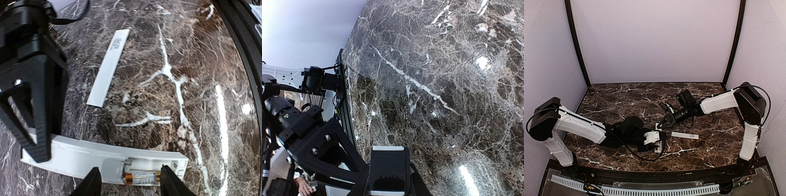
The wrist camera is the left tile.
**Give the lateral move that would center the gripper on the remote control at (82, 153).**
Left: 3.8 cm.

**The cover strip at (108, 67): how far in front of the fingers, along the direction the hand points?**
Approx. 15.6 cm.

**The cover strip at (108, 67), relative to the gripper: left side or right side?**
Left.

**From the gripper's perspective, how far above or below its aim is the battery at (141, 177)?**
Down: 1.4 cm.

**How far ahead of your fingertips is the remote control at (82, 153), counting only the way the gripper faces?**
Approx. 1.0 cm.

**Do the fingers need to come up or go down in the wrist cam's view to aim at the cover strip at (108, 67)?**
Up.

